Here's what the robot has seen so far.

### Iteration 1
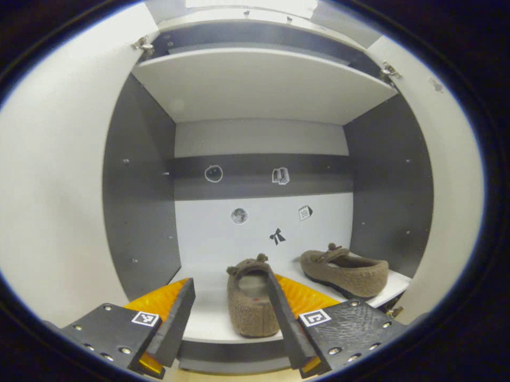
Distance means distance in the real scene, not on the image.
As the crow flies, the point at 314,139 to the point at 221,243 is 392 mm.
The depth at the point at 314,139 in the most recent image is 430 mm.

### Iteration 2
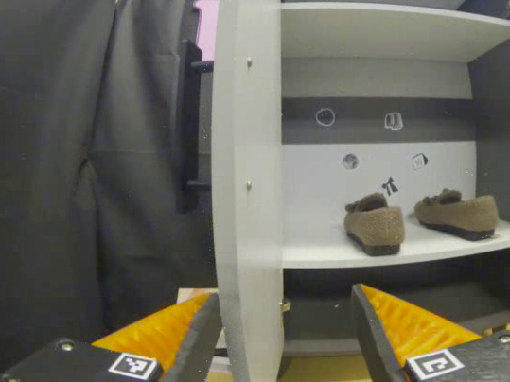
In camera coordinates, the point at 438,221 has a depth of 493 mm.

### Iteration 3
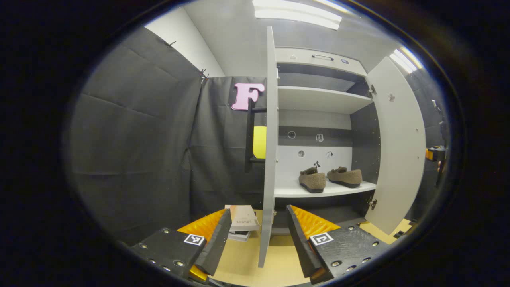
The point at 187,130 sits 928 mm from the camera.
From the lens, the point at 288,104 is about 628 mm away.
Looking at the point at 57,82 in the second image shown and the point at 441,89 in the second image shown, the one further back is the point at 57,82 in the second image shown.
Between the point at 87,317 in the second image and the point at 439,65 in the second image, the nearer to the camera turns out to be the point at 439,65 in the second image.
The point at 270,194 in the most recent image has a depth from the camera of 170 mm.
